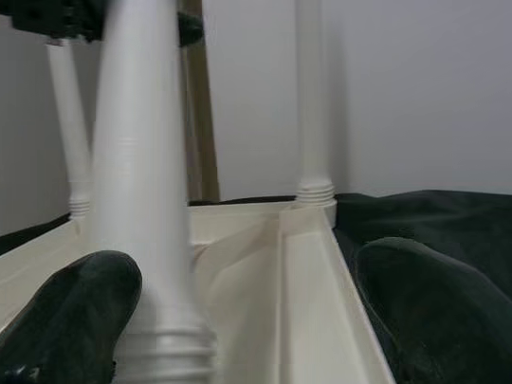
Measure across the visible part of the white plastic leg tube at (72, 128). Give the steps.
True size ≈ 3.4 cm
Edges: (61, 130), (86, 127)
Size in the image = sqrt((86 - 61)^2 + (130 - 127)^2) = 25 px
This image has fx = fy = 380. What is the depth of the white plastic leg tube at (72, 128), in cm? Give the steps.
Distance = focal length * true size / size in the image = 380 * 3.4 / 25 = 51.7 cm
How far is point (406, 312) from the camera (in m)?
0.080
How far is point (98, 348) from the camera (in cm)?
7.2
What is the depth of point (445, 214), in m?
0.452
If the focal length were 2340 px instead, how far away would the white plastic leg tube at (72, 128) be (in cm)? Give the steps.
Distance = focal length * true size / size in the image = 2340 * 3.4 / 25 = 318.2 cm
